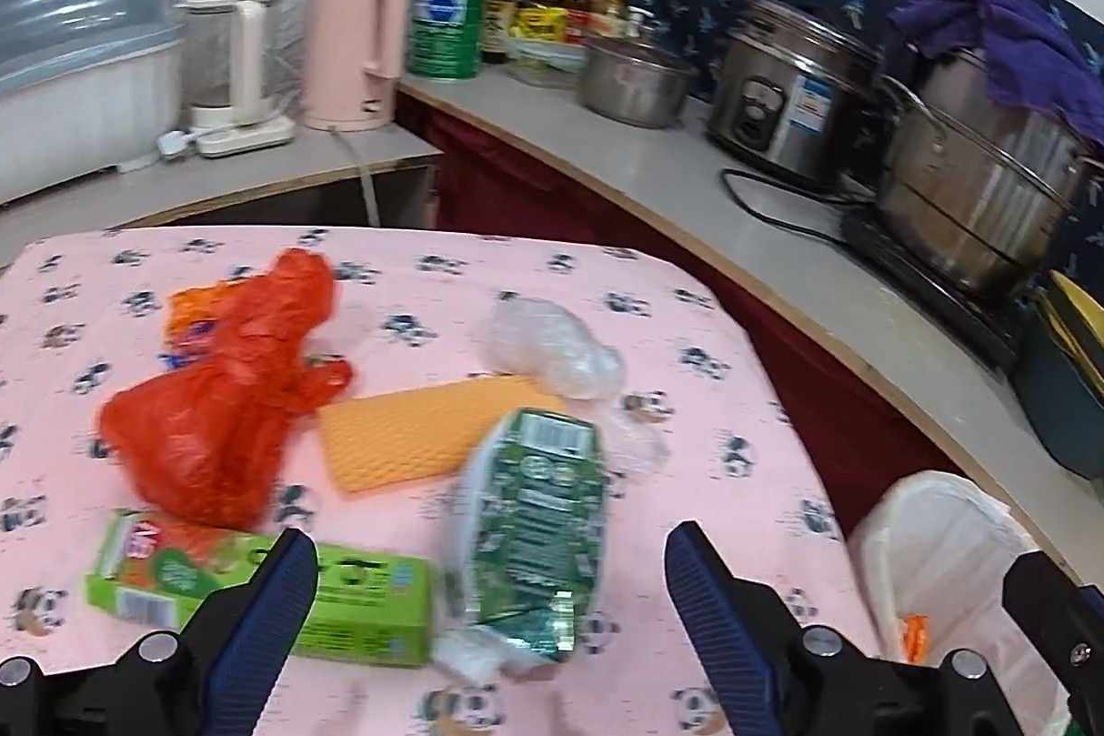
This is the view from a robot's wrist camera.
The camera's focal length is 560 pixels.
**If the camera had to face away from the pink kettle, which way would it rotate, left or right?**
right

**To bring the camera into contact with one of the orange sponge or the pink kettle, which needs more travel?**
the pink kettle

